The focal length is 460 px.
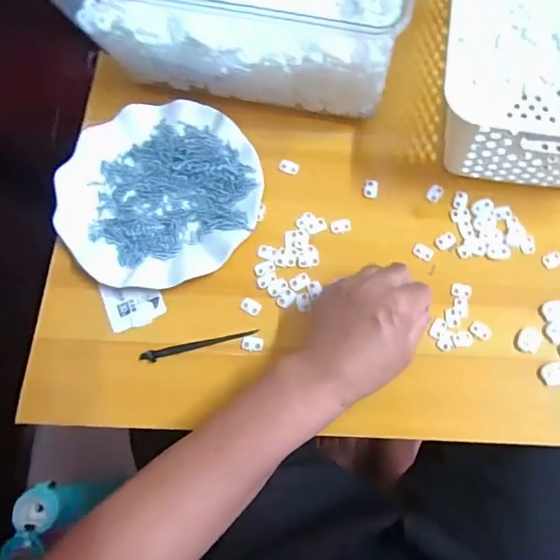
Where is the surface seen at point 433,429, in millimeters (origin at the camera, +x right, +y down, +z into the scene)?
(161, 155, 451)

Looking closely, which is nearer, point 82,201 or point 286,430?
point 286,430

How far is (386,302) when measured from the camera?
13.11 inches

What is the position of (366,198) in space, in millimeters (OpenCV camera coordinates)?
(89, -81, 456)

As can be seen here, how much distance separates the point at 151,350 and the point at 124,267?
0.081 metres

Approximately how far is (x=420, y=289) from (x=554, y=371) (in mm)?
151

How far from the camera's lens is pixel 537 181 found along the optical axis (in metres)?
0.406

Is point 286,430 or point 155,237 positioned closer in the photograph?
point 286,430

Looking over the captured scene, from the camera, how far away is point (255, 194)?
0.453 metres

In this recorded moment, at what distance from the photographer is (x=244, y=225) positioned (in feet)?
1.481

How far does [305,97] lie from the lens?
1.511ft

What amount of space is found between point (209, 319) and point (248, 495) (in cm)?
16.3

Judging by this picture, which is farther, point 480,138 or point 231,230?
point 231,230

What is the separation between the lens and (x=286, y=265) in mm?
448

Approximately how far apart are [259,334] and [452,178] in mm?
243

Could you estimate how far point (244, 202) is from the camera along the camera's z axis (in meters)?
0.455

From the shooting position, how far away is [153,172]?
48.7cm

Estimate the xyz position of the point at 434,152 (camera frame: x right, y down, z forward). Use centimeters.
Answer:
(16.0, -13.0, 45.7)

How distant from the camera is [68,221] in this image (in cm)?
47.8

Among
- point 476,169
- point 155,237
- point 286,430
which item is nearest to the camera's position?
point 286,430

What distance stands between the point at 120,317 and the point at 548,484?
447 millimetres

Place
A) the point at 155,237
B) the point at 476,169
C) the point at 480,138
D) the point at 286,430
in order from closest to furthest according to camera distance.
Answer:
the point at 286,430, the point at 480,138, the point at 476,169, the point at 155,237

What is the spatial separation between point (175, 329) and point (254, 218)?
0.407ft
